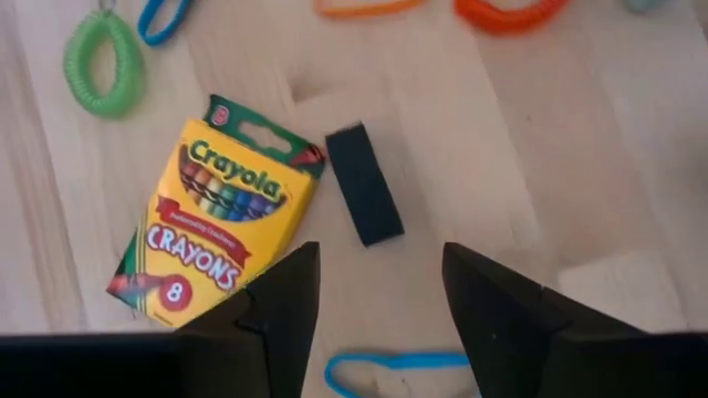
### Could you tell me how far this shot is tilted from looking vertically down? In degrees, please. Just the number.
7

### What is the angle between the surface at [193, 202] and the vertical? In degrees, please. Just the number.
88

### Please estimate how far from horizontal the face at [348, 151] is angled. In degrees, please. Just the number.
4

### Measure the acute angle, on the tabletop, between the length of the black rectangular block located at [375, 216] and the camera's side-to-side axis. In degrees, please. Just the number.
69

